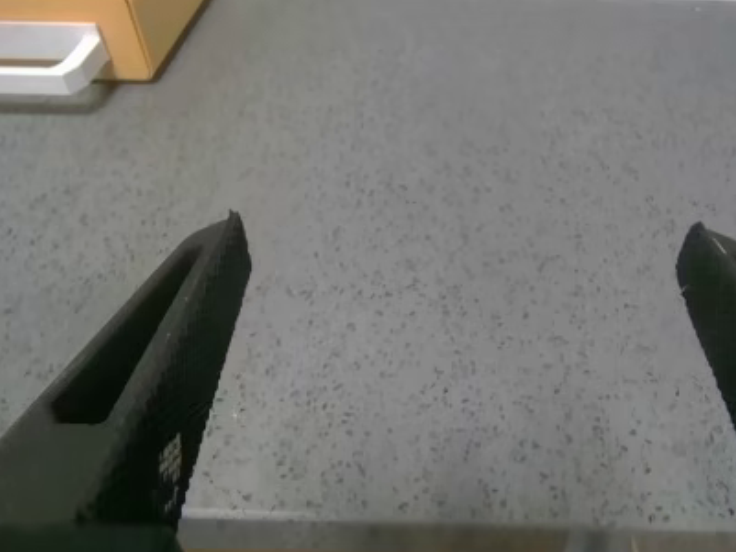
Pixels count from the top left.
**Question:** Find which of the point at (641,433) and the point at (195,272) lies farther from the camera.
A. the point at (195,272)
B. the point at (641,433)
**Answer:** B

**Question:** Does the point at (645,419) lie beyond 200 millimetres of the camera?
A. No
B. Yes
**Answer:** B

**Question:** Give me the depth of the point at (557,342).
A. 201 millimetres
B. 308 millimetres
**Answer:** B

